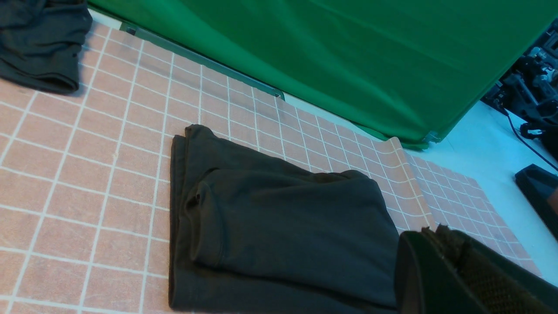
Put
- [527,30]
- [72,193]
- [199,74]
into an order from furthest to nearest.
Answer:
1. [527,30]
2. [199,74]
3. [72,193]

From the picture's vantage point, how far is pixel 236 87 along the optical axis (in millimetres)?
694

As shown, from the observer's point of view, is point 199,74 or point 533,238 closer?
point 199,74

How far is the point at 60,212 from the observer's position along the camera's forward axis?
0.366 metres

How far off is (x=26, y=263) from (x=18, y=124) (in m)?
0.159

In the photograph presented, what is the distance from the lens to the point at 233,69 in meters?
0.728

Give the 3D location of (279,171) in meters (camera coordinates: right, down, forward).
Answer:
(-0.001, 0.014, 0.575)

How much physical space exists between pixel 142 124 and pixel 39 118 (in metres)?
0.114

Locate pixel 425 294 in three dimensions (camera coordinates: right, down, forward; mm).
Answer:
(32, 29, 86)

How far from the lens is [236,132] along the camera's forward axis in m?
0.601

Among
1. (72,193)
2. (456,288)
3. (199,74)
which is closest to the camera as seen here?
(456,288)

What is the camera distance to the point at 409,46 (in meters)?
0.754

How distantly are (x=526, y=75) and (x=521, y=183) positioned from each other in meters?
0.875

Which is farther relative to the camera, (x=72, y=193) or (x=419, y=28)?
(x=419, y=28)

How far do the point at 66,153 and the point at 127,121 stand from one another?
96 mm

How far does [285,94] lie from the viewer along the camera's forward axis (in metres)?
0.779

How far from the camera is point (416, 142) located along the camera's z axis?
939mm

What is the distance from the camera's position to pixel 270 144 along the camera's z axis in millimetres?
630

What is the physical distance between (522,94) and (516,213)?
102.8 cm

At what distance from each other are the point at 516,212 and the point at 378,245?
681 millimetres

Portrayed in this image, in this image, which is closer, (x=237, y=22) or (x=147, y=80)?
(x=147, y=80)

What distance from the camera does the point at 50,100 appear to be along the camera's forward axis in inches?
17.70

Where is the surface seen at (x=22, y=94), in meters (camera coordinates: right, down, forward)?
(-0.283, -0.074, 0.434)
